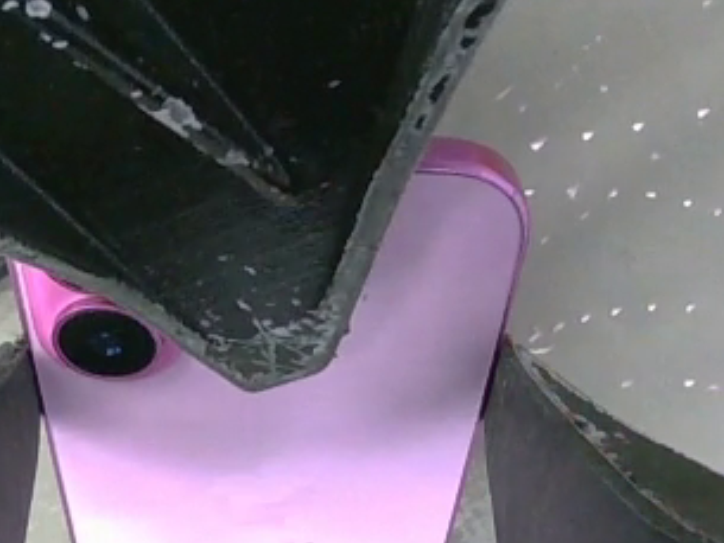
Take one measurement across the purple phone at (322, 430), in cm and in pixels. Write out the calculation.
Physical span ~ 7.2 cm
Edges: (62, 489), (486, 393)
Apparent span = sqrt((486 - 62)**2 + (489 - 393)**2) = 435 px
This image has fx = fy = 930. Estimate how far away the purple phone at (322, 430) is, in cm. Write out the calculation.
Depth = focal length * physical span / apparent span = 930 * 7.2 / 435 = 15.4 cm
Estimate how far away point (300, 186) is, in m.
0.088
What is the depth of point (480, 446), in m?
0.212
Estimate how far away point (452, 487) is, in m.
0.156
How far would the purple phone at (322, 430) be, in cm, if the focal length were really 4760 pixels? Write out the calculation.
Depth = focal length * physical span / apparent span = 4760 * 7.2 / 435 = 78.8 cm
